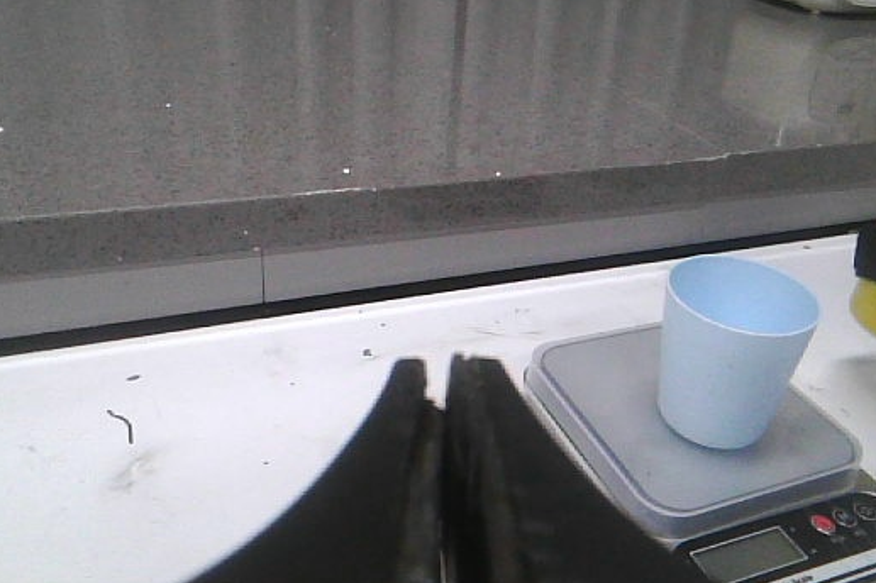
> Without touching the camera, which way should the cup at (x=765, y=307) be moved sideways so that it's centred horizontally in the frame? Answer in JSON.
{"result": "left"}
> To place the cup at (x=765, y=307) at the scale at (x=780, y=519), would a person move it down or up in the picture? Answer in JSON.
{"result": "down"}
